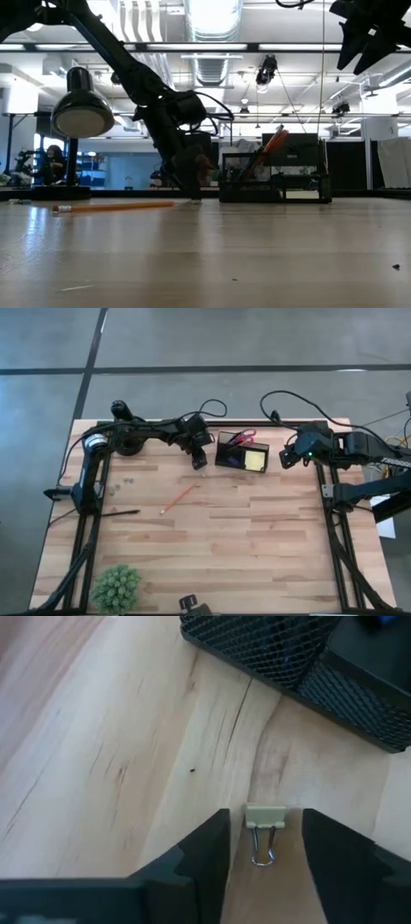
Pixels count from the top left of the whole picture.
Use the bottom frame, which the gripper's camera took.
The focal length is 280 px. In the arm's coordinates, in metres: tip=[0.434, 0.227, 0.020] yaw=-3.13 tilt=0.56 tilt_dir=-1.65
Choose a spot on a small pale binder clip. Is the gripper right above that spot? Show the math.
Small pale binder clip: pixel (264, 821)
Spot straight below the gripper: (267, 821)
Offset right in the picture ≈ -0.001 m
Offset up in the picture ≈ 0.000 m
Picture right, in the arm's axes = (cos(yaw), sin(yaw)) = (cos(-3.13), sin(-3.13)) = (-1.000, -0.012)
Picture up, in the arm's axes = (-sin(yaw), cos(yaw)) = (0.012, -1.000)
Move = offset right × picture right + offset up × picture up = -0.001 × (-1.000, -0.012) + 0.000 × (0.012, -1.000) = (0.001, 0.000) m
Goal = tip + move = (0.434, 0.227) + (0.001, 0.000) = (0.435, 0.227) m
Distance to move = √(0.001² + 0.000²) = 0.001 m
Lined up (within 0.02 m)? 0.001 < 0.02, so yes
